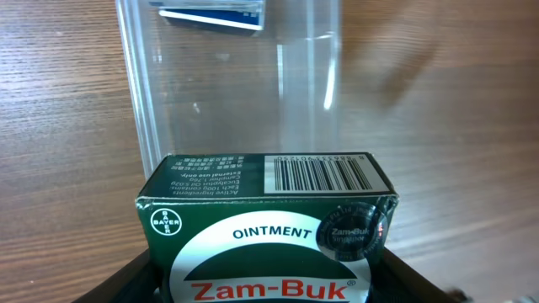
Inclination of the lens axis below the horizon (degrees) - 70°
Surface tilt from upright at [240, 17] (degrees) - 79°
